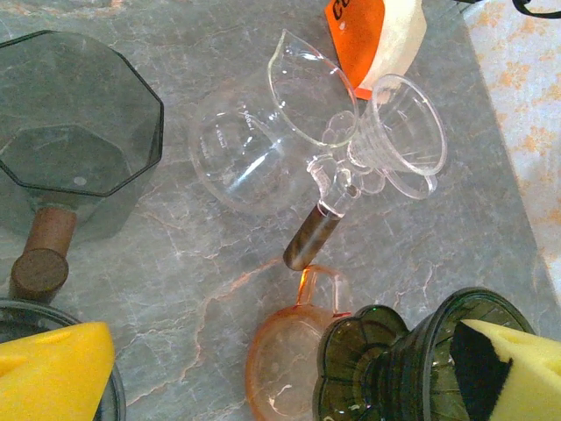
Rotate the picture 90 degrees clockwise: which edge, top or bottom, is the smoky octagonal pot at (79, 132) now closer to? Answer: Top
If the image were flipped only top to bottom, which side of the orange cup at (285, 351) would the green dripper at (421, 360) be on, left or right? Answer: Right
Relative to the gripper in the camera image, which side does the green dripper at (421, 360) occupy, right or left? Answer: Right
